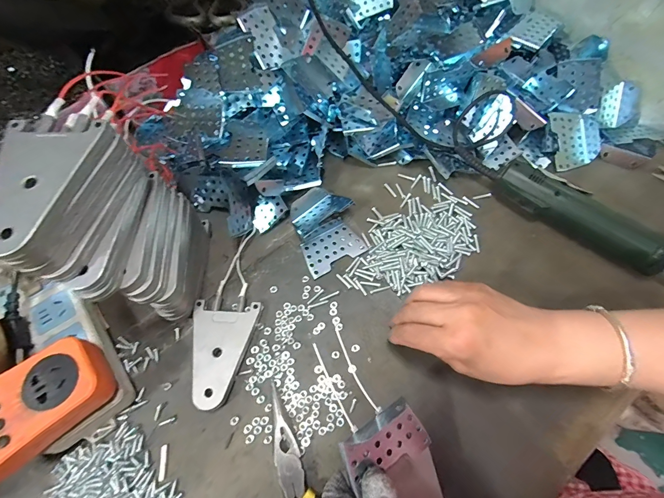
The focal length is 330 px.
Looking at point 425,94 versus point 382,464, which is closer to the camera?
point 382,464

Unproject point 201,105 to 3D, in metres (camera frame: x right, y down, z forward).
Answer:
(-0.148, -0.163, 0.378)

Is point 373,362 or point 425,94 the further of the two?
point 425,94

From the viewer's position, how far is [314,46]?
388mm

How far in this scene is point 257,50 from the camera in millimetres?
378

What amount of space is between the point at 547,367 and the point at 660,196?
1.090 ft

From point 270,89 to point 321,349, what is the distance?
0.290m

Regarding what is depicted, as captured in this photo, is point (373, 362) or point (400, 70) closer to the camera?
point (373, 362)

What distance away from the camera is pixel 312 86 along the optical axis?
1.310ft

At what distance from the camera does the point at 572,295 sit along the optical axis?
0.356 metres

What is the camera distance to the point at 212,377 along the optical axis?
314 millimetres

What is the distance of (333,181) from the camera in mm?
426

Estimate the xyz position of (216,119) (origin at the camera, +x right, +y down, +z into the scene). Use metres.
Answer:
(-0.129, -0.143, 0.371)

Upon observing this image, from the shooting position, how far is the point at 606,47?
0.432m

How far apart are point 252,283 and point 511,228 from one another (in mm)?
309

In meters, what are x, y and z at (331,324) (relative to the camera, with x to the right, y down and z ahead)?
(0.000, 0.079, 0.349)

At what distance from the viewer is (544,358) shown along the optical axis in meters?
0.261

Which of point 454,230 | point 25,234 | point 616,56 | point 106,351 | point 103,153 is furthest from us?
point 616,56

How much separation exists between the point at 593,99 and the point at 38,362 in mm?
667

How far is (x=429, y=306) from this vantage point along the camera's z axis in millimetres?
292

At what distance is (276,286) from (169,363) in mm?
130

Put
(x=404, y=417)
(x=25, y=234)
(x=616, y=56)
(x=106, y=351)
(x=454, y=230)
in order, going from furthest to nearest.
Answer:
(x=616, y=56) → (x=454, y=230) → (x=106, y=351) → (x=404, y=417) → (x=25, y=234)

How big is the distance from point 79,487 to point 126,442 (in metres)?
0.044
